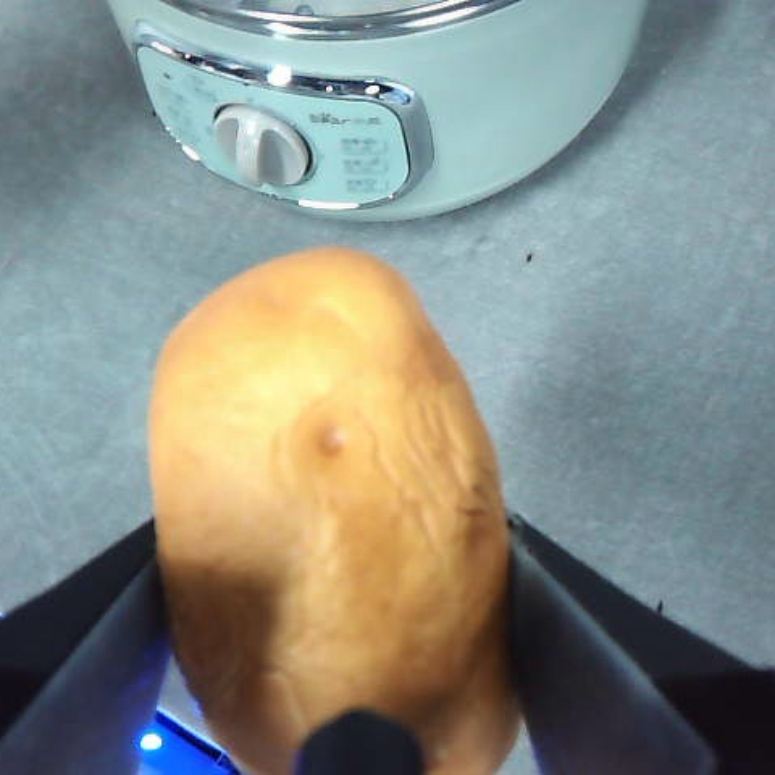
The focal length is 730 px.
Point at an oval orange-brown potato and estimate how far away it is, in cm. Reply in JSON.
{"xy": [331, 517], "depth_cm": 9.2}
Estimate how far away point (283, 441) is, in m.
0.094
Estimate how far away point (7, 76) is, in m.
0.423
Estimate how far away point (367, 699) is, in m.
0.089
